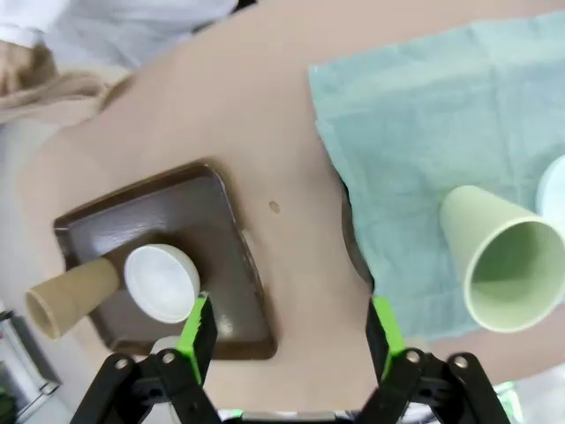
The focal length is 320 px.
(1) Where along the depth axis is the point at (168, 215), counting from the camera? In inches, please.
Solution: 16.9 inches
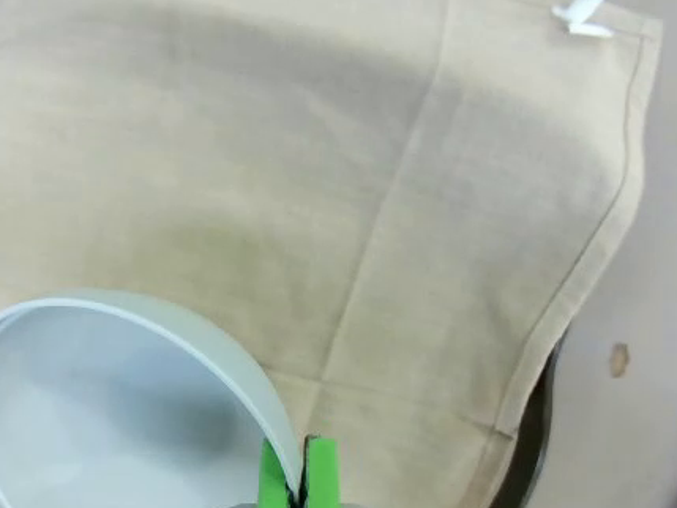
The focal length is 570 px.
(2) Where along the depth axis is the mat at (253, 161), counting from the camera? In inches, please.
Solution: 8.7 inches
